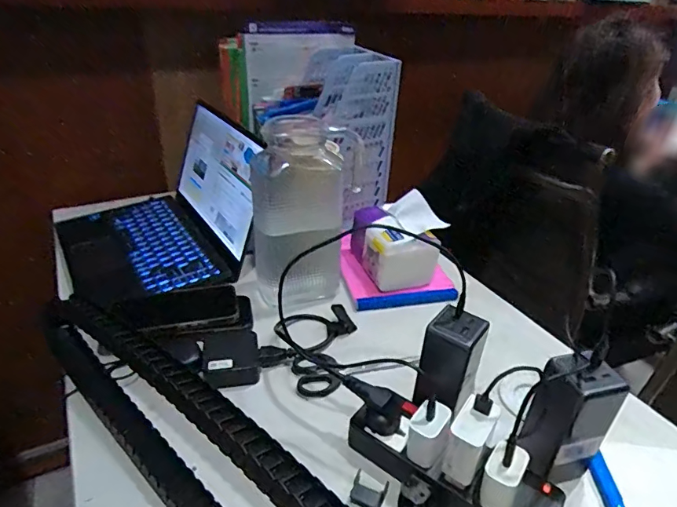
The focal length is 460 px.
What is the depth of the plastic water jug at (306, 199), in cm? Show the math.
Endpoints: (306, 114), (276, 307)
True size: about 27.9 cm
Apparent size = sqrt((306 - 276)^2 + (307 - 114)^2) = 195 px
Depth = focal length * true size / apparent size = 460 * 27.9 / 195 = 65.8 cm
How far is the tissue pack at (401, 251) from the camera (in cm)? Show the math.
Endpoints: (410, 190), (410, 288)
True size: about 15.1 cm
Apparent size = 288 - 190 = 98 px
Depth = focal length * true size / apparent size = 460 * 15.1 / 98 = 70.9 cm
